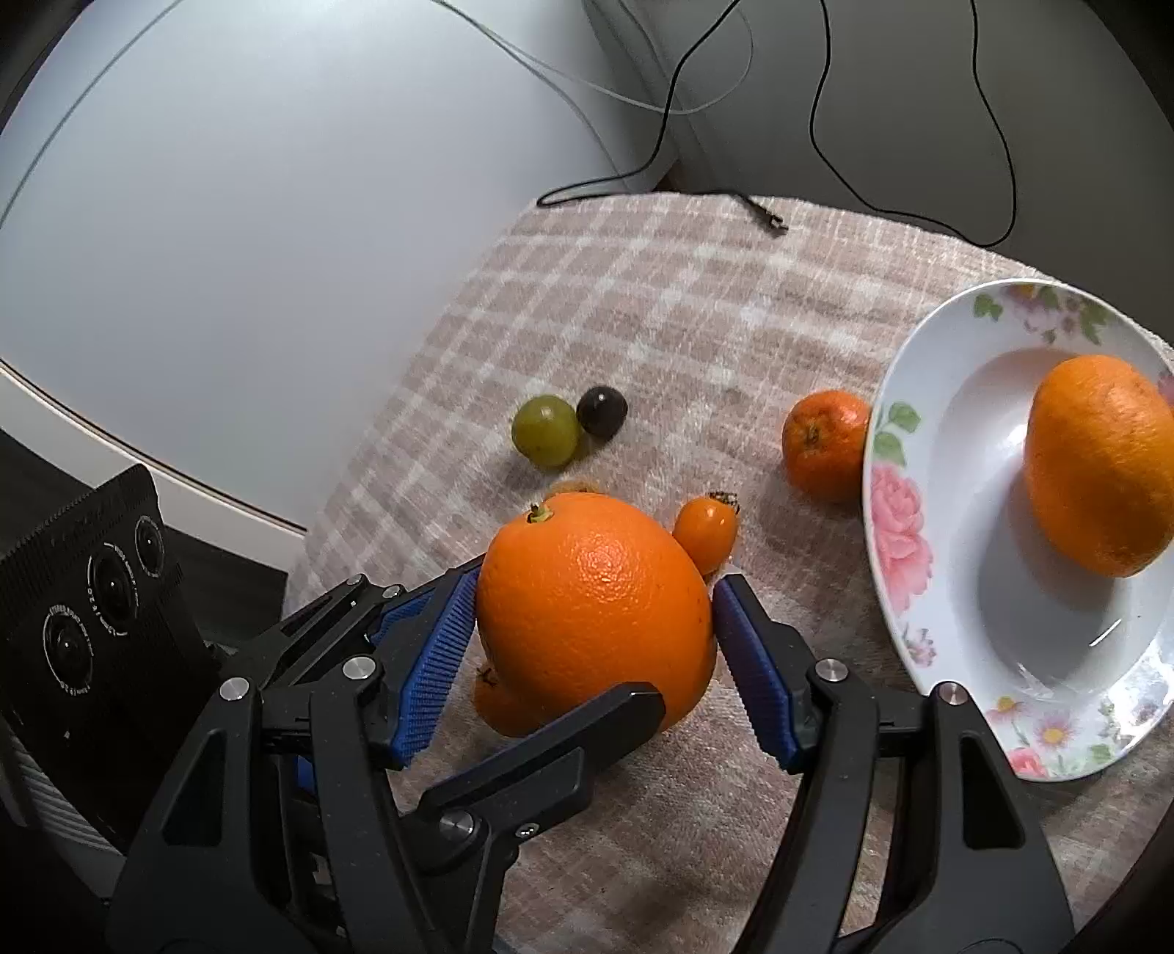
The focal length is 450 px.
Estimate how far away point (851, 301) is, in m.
0.179
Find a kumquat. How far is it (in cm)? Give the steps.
Position in the image: (705, 533)
Endpoints: (692, 499), (731, 553)
Span in the image = sqrt((731 - 692)^2 + (553 - 499)^2) = 67 px
Physical span ≈ 2.5 cm
Depth = focal length * physical span / span in the image = 450 * 2.5 / 67 = 16.8 cm
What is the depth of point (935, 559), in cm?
11.1
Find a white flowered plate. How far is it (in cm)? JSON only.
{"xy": [888, 514], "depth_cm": 11.5}
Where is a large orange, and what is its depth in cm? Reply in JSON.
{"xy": [588, 610], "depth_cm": 9.6}
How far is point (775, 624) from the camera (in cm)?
9.1
